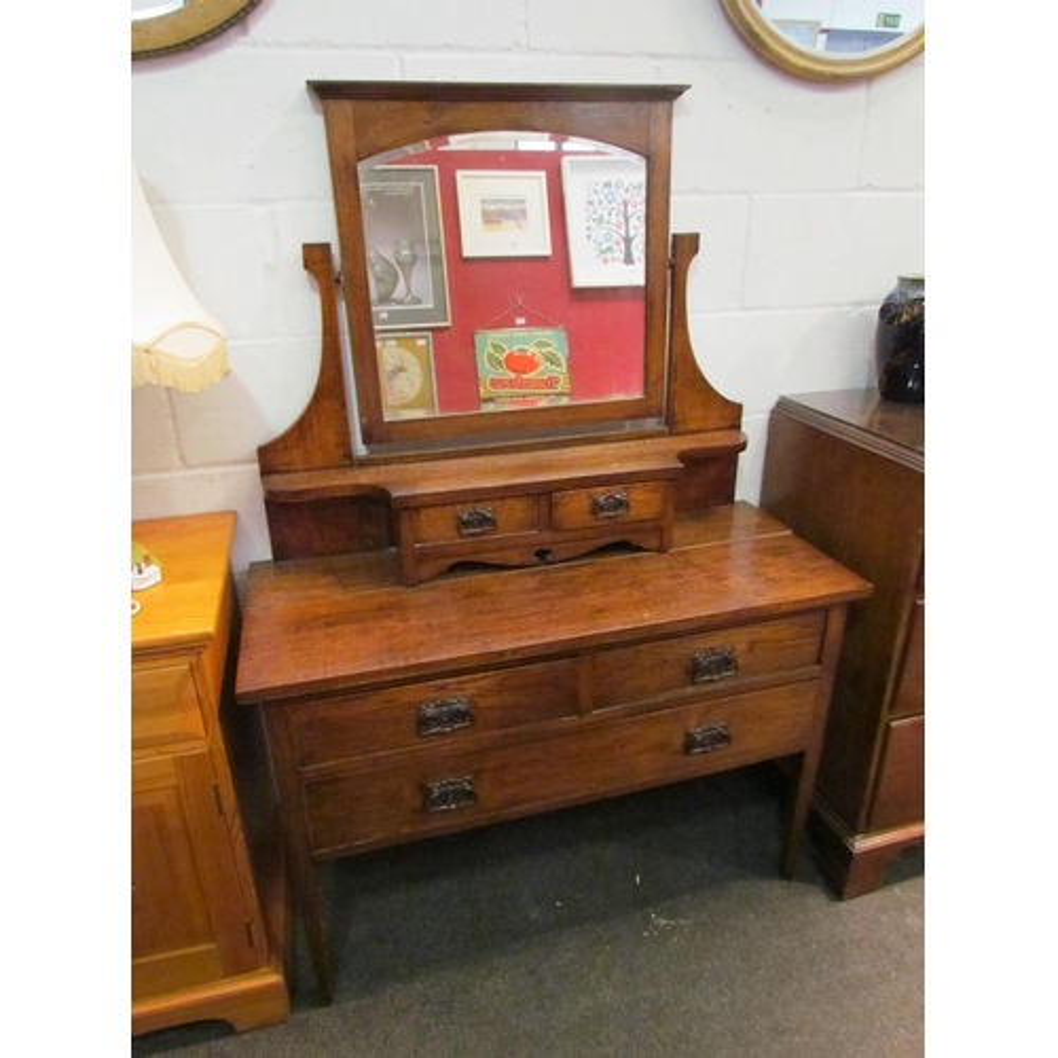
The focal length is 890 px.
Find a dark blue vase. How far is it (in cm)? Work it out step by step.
Position in the image: (902, 341)
Opposite edges: (900, 400), (904, 276)
Apparent span = sqrt((904 - 900)**2 + (400 - 276)**2) = 124 px
Actual span ~ 23.6 cm
Distance from the camera = focal length * actual span / apparent span = 890 * 23.6 / 124 = 169.4 cm
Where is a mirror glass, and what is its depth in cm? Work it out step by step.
Position in the image: (506, 274)
Opposite edges: (373, 312), (646, 231)
Apparent span = sqrt((646 - 373)**2 + (312 - 231)**2) = 285 px
Actual span ~ 49.3 cm
Distance from the camera = focal length * actual span / apparent span = 890 * 49.3 / 285 = 154.0 cm
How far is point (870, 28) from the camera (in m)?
1.60
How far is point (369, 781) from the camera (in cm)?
138.2
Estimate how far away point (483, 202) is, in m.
1.50
